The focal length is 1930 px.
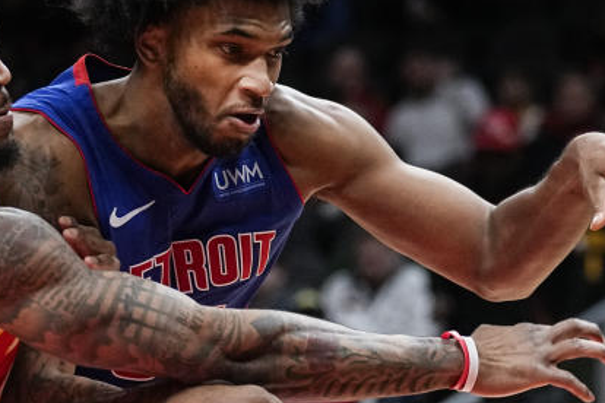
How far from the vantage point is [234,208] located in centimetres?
442

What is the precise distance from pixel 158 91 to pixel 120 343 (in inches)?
32.9

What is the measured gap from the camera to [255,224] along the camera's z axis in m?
4.48

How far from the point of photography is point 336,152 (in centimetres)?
457

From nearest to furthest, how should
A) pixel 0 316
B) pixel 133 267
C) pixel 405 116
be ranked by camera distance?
pixel 0 316 < pixel 133 267 < pixel 405 116

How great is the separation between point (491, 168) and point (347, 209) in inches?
221

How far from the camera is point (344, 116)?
464cm

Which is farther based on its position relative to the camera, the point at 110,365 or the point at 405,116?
the point at 405,116

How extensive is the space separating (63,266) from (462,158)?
7.49 m

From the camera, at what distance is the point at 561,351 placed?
380 cm

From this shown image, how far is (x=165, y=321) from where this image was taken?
12.1 ft

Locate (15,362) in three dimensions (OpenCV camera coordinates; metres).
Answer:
(-0.62, 0.35, 4.14)

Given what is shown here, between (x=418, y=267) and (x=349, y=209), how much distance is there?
5.15 meters

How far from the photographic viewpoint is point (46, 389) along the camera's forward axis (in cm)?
404

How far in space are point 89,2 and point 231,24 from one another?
0.46 m

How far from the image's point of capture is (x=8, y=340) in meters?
3.86

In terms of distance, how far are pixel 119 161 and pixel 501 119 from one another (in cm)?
696

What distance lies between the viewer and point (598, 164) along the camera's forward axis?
13.8 feet

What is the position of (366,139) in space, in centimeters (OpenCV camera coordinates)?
(15, -15, 462)

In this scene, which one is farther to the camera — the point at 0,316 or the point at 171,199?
the point at 171,199

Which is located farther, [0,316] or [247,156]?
[247,156]

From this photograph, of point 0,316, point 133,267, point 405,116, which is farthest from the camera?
point 405,116
